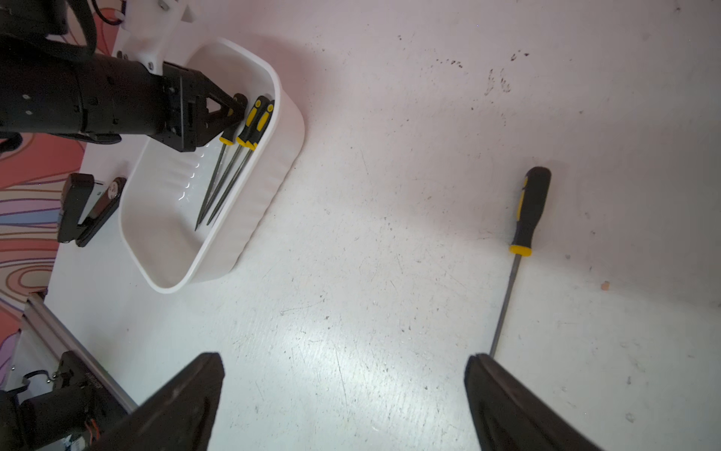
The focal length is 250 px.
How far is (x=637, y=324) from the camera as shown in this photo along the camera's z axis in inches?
6.66

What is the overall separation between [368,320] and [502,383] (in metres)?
0.17

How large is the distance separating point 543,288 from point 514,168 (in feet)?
0.30

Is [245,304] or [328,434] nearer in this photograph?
[328,434]

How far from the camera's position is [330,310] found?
0.25 meters

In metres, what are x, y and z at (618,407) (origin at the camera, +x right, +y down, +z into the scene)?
(0.179, 0.113, 0.168)

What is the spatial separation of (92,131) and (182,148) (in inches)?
2.44

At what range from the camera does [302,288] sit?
269 millimetres

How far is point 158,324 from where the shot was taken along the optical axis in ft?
1.15

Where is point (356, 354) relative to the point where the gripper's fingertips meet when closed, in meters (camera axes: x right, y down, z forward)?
(0.006, 0.064, 0.144)

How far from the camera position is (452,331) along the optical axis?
0.21 metres

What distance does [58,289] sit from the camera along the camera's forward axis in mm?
467

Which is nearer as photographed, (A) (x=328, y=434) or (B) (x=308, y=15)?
(A) (x=328, y=434)

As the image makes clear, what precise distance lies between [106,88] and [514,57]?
1.109 ft

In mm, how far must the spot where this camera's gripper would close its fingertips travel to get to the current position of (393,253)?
150

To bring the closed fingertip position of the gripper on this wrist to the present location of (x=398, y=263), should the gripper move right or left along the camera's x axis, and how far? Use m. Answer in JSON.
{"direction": "right", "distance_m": 0.045}

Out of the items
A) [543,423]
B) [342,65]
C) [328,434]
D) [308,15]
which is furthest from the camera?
[308,15]

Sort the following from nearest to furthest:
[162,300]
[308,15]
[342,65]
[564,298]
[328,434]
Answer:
[564,298], [328,434], [342,65], [308,15], [162,300]

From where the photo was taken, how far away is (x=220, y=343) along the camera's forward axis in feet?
0.99

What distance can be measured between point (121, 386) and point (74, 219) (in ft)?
0.89

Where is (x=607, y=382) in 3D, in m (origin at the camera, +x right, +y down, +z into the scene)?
(0.176, 0.099, 0.171)

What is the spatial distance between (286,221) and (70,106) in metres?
0.19

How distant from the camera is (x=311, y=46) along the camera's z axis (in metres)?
0.30

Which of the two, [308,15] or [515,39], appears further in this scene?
[308,15]

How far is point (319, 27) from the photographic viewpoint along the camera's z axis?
0.30m

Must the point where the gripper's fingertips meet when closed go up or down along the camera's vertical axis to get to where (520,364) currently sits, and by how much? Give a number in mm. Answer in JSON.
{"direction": "down", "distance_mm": 48}

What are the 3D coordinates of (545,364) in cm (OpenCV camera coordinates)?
(14.4, 9.5, 18.5)
